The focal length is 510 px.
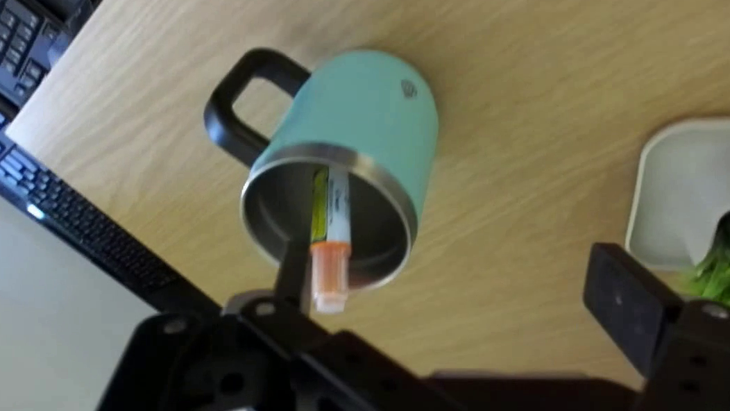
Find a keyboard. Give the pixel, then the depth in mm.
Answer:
(66, 203), 696 mm

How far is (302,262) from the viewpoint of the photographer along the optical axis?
0.461ft

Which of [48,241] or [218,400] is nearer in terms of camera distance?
[218,400]

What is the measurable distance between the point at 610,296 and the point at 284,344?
9.8 centimetres

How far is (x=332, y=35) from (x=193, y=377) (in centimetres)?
24.3

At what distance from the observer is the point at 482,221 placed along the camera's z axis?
15.01 inches

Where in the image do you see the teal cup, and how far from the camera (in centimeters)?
(363,108), 25.1 centimeters

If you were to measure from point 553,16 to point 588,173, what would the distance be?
0.109m

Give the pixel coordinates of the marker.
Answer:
(331,237)

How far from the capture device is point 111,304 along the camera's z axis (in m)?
0.702

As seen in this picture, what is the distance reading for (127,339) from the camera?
698mm

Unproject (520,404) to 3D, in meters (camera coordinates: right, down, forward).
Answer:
(0.027, 0.035, 0.090)

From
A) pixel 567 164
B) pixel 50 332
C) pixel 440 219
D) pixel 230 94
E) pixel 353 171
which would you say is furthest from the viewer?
pixel 50 332

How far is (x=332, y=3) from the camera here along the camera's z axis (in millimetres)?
288

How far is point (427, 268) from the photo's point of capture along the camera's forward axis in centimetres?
43.4

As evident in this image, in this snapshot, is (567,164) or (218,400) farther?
(567,164)

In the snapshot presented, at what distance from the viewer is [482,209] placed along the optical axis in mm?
373

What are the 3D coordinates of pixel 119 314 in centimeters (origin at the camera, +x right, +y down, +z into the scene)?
(-34.3, 15.3, 70.8)

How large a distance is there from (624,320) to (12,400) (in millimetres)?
630

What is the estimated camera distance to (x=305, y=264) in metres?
0.139
